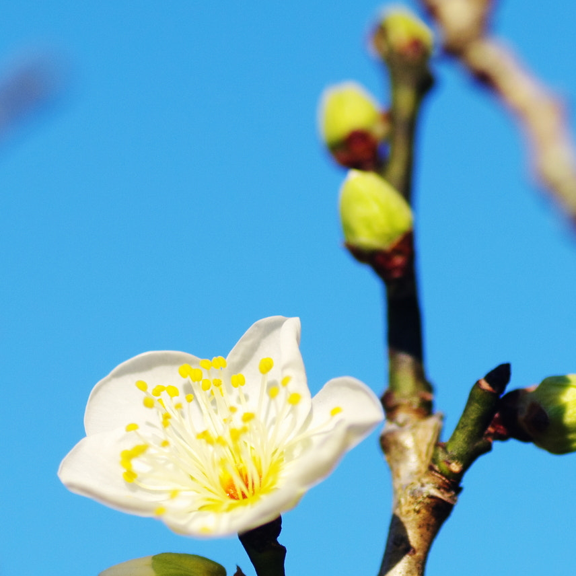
How far does the camera sit from the white petal seen at column 125, row 391?
a. 9.4 inches
b. 4.4 inches
Answer: b
Estimate how far from the lens the white blossom is.
a. 4.5 inches
b. 2.1 inches
c. 20.7 inches
d. 9.6 inches
Answer: a
If I drew a straight line from the white petal seen at column 125, row 391 to the white blossom seen at column 216, row 435, how long would it be? (Unit: inches)
Answer: 0.3 inches
Depth of the surface at column 406, row 81 from the viewer?
a. 4.2 inches
b. 1.1 inches
c. 8.2 inches
d. 2.1 inches
Answer: a
Please tell me the depth of the surface at column 508, row 404 as seen from the camera.
a. 4.1 inches
b. 0.6 inches
c. 2.1 inches
d. 1.1 inches
Answer: a
Can you tell if the surface at column 422, row 449 is more than 2.5 inches away from the camera?
a. No
b. Yes
Answer: b
Estimate how far from the lens the surface at column 408, row 381 is.
a. 2.0 inches
b. 0.9 inches
c. 4.2 inches
d. 0.4 inches
Answer: c
